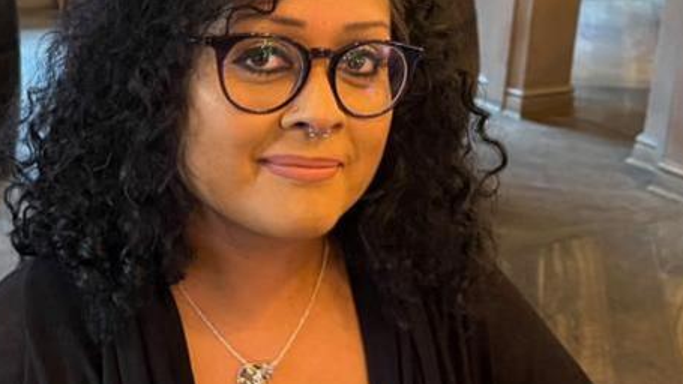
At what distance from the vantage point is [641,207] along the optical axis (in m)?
4.63

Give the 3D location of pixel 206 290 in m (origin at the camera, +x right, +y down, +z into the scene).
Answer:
(-0.13, 0.10, 1.15)

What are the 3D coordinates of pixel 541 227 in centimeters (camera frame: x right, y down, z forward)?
(71, 13, 437)

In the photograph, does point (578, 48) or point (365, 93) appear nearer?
point (365, 93)

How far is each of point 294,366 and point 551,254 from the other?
306 centimetres

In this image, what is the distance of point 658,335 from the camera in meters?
3.56

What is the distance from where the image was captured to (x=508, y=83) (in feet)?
19.0

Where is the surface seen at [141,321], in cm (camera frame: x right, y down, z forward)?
(-18, 12, 108)

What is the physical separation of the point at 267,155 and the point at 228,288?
18 centimetres

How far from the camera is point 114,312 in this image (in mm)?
1063

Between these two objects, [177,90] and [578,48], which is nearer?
[177,90]

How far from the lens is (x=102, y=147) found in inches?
43.1

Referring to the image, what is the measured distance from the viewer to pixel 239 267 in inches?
45.1

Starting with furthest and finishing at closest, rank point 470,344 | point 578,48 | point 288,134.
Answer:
point 578,48 → point 470,344 → point 288,134

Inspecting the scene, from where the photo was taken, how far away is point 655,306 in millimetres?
3761

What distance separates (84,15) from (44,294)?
0.27 meters

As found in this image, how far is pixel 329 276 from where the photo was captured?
4.00ft

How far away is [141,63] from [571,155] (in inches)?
170

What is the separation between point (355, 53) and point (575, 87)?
218 inches

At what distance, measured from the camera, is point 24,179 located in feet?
3.87

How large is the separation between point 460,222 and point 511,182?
3.66 meters

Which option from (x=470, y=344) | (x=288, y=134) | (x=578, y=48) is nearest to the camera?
(x=288, y=134)
